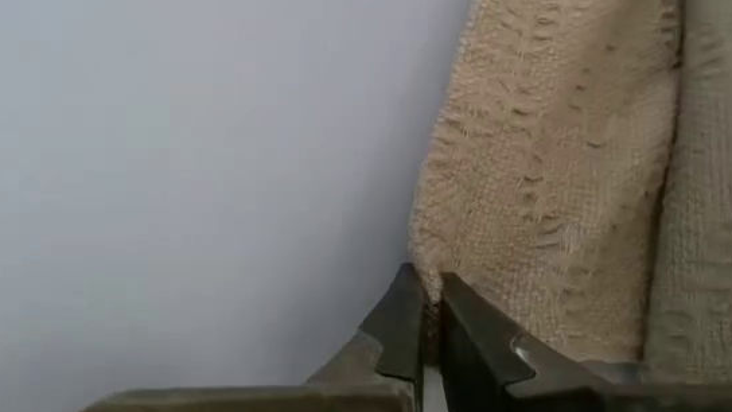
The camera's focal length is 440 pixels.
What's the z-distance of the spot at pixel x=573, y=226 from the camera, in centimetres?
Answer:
11.5 centimetres
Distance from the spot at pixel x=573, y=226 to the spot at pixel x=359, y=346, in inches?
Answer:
3.0 inches
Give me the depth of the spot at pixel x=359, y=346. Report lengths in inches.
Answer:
2.7 inches
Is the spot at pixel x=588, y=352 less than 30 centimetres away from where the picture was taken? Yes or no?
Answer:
Yes
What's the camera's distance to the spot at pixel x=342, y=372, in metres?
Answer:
0.061 metres
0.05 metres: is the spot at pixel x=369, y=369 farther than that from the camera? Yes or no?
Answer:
Yes
